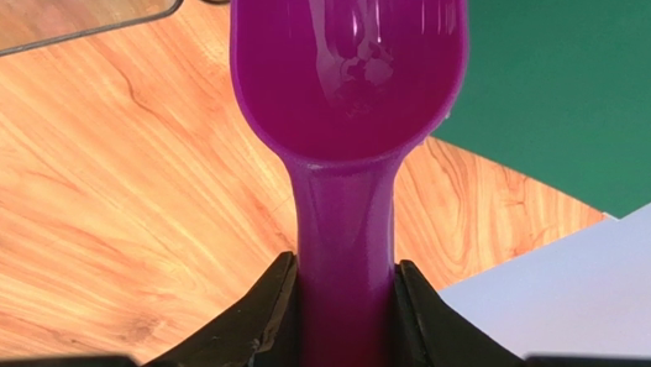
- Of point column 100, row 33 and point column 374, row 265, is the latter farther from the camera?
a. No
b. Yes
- a
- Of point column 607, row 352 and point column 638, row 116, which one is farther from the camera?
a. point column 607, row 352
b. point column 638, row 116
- a
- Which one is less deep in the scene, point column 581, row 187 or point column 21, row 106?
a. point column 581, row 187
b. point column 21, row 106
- b
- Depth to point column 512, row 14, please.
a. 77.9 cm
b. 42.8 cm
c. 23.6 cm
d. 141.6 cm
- c
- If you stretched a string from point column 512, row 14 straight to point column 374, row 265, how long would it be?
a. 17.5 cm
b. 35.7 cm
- a
